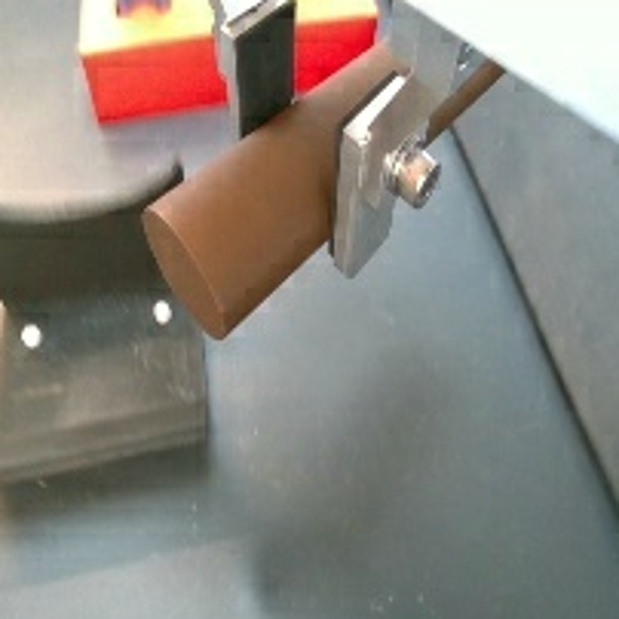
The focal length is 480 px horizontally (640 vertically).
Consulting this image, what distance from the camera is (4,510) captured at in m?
0.238

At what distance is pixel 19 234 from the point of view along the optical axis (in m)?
0.253

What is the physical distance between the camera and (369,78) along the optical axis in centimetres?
14.9

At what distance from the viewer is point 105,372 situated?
0.882 feet

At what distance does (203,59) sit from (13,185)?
0.158 meters

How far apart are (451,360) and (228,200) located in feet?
0.694

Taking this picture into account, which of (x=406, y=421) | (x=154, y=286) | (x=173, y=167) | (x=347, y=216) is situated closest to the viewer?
(x=347, y=216)

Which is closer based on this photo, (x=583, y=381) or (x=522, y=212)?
(x=583, y=381)

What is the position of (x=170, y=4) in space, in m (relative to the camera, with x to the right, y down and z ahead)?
(-0.109, -0.179, 0.361)

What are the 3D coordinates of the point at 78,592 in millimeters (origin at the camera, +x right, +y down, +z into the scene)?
(-111, 102, 225)

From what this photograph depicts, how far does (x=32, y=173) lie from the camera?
34.4 centimetres

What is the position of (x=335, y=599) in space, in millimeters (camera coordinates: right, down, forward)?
(12, 104, 233)

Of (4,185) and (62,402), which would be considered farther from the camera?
(4,185)

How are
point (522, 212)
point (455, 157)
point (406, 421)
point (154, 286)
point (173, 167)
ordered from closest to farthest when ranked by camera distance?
point (173, 167)
point (406, 421)
point (154, 286)
point (522, 212)
point (455, 157)

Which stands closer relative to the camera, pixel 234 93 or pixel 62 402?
pixel 234 93

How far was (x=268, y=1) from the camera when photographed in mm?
128

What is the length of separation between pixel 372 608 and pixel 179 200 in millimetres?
182

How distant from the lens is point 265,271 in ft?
0.398

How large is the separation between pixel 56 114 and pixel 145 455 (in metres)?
0.244

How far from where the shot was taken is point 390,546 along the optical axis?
24.5 centimetres

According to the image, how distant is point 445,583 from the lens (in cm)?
24.0

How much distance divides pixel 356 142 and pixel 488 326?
0.752 ft

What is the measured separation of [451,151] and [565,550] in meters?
0.227
